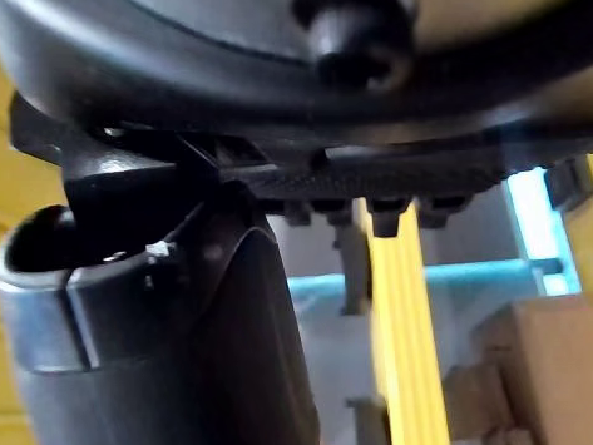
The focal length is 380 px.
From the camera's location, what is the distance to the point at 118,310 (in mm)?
51

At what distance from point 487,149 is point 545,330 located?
58.0 centimetres

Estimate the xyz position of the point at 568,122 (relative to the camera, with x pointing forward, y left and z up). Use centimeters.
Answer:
(5.9, -4.3, 1.6)

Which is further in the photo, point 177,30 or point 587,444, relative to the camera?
point 587,444

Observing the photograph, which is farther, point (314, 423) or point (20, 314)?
point (314, 423)

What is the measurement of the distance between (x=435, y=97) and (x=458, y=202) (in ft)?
0.134

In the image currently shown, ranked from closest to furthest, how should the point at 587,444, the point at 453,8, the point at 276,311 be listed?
the point at 453,8 < the point at 276,311 < the point at 587,444

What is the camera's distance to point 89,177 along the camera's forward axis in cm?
6.8

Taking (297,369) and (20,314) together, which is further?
(297,369)

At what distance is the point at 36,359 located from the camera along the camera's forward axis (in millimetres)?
55

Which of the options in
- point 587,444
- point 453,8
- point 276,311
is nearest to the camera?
point 453,8

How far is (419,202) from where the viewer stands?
0.312 ft

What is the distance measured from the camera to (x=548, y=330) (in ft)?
1.683

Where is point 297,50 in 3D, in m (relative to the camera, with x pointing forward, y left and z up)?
(0.057, 0.000, 0.024)

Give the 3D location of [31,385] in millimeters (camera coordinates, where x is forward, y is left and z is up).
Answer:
(56, 39, -24)

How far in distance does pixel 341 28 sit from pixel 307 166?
0.027m

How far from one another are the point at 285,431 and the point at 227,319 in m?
0.028

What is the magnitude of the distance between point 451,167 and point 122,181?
0.193ft

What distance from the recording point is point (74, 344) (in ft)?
0.175

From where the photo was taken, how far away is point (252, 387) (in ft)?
0.217

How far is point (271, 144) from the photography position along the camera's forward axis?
0.068 m

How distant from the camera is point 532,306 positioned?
0.525 meters

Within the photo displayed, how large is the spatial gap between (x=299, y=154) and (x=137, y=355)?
0.138 feet
